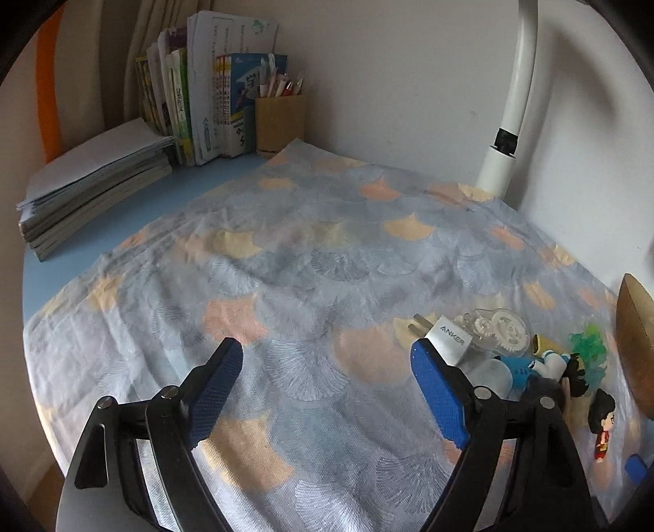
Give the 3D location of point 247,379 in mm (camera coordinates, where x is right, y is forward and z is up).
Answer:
(-47, 139, -65)

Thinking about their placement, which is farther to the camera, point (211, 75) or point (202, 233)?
point (211, 75)

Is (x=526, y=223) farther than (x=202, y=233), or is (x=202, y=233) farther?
(x=526, y=223)

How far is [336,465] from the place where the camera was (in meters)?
0.106

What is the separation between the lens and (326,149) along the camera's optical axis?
464mm

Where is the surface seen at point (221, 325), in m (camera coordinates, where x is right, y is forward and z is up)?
(-0.073, 0.165, -0.037)

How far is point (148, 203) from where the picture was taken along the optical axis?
0.956ft

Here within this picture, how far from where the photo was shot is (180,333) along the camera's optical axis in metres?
0.154

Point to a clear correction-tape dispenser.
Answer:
(499, 327)

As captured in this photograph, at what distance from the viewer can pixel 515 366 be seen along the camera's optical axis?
0.452 ft

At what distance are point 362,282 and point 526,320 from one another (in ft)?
0.576

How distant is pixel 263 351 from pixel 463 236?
9.39 inches

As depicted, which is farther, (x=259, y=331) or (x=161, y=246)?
(x=161, y=246)

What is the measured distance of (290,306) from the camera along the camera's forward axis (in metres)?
0.183

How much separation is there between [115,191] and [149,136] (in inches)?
4.89

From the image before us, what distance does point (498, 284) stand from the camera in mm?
218

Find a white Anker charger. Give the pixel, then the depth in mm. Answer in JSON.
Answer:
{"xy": [450, 340], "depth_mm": 141}

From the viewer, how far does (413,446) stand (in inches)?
4.48

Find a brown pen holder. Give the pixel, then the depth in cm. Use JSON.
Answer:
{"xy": [280, 123], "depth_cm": 39.2}

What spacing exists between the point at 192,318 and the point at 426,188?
1.051ft

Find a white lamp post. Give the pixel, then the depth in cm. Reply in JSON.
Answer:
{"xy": [511, 123], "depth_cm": 21.2}
